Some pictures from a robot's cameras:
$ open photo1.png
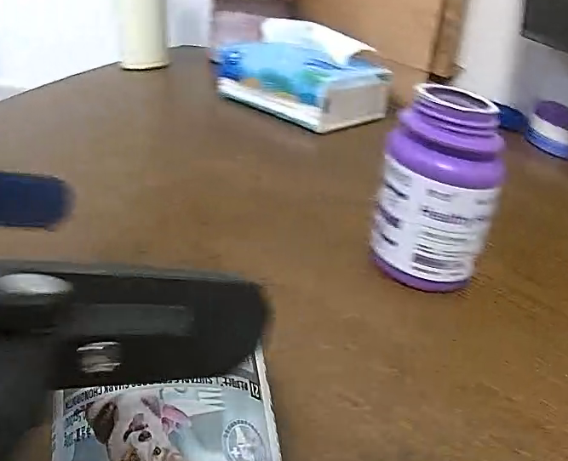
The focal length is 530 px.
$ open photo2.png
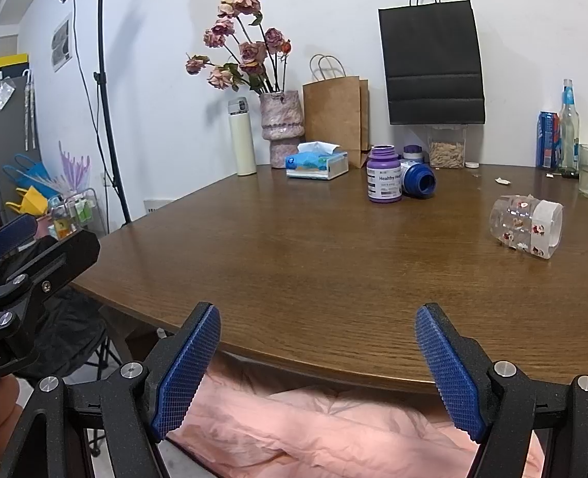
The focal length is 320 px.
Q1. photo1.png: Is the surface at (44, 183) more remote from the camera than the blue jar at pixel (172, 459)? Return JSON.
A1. {"estimate": true}

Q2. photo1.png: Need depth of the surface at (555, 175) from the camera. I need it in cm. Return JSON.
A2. {"estimate_cm": 47.1}

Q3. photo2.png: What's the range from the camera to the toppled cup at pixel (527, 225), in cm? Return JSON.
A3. {"estimate_cm": 29.9}

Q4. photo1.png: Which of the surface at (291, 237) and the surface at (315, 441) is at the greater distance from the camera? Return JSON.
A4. {"estimate": "surface at (291, 237)"}

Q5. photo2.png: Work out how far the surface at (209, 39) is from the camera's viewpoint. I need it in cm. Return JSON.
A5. {"estimate_cm": 79.0}

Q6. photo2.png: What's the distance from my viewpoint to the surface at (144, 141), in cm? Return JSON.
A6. {"estimate_cm": 134.8}

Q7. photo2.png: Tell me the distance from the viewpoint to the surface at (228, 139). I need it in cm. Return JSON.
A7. {"estimate_cm": 113.2}

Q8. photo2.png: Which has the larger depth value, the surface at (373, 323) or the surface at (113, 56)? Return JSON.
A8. {"estimate": "surface at (113, 56)"}

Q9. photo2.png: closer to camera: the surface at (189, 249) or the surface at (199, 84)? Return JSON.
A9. {"estimate": "surface at (189, 249)"}

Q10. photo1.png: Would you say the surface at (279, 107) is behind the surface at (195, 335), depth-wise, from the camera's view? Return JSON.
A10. {"estimate": true}

